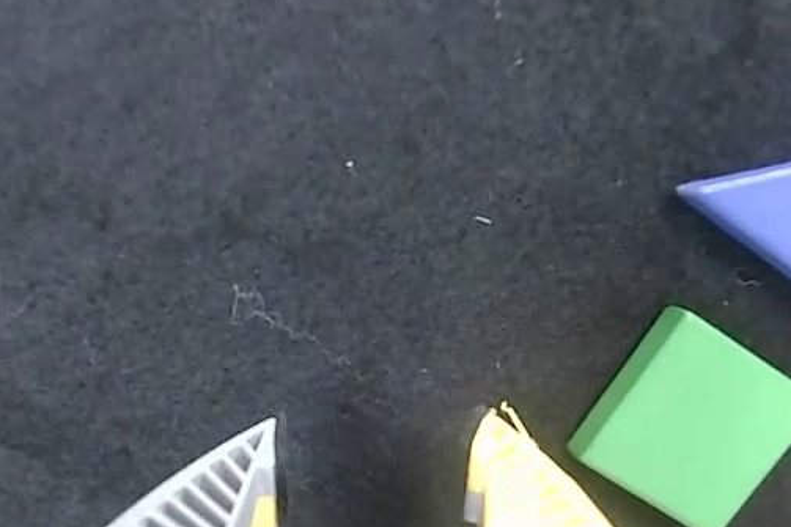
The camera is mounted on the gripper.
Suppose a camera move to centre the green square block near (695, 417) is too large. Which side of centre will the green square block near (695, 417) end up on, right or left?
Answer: left
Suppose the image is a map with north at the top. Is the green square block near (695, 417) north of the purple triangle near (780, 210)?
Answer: no
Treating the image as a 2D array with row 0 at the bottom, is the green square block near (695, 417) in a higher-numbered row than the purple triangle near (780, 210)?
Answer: no
